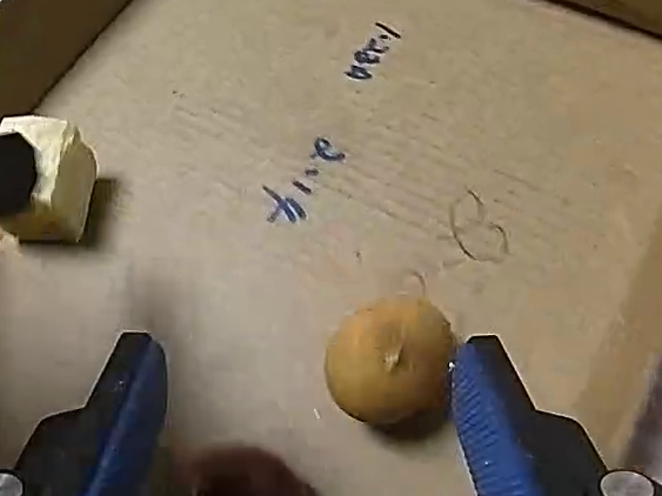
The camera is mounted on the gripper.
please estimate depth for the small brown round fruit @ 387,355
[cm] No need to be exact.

Close to 14 cm.

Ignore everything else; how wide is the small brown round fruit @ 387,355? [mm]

Best guess: 28 mm.

